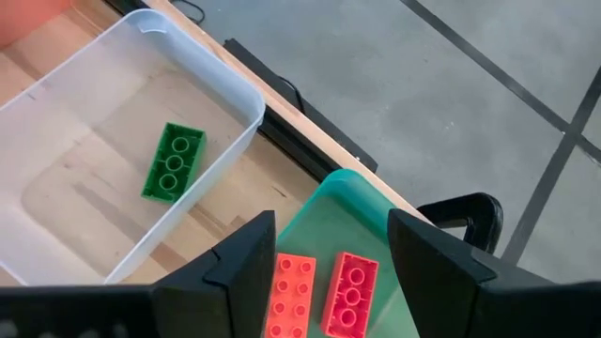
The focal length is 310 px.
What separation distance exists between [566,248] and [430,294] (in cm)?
171.1

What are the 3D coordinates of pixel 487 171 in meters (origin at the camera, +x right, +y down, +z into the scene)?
(0.816, 0.007, 1.352)

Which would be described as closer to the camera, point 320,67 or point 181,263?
point 181,263

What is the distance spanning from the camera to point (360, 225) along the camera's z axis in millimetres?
283

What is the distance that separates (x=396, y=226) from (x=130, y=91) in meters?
0.27

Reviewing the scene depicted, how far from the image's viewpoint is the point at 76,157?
9.98 inches

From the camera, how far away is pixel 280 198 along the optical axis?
0.28m

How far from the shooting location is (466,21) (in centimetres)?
157.7

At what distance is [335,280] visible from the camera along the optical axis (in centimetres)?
24.8

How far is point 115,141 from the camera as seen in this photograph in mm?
262

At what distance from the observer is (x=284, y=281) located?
236 millimetres

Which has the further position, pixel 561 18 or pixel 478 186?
pixel 561 18

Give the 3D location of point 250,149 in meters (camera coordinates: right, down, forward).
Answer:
(-0.051, -0.019, 0.284)

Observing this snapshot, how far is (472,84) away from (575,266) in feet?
3.02

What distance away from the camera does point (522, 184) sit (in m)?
1.37

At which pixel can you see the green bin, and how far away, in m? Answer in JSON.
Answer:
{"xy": [380, 218], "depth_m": 0.258}

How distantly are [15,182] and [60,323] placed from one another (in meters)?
0.29

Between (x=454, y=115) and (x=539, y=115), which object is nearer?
(x=454, y=115)

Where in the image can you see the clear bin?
(217,86)
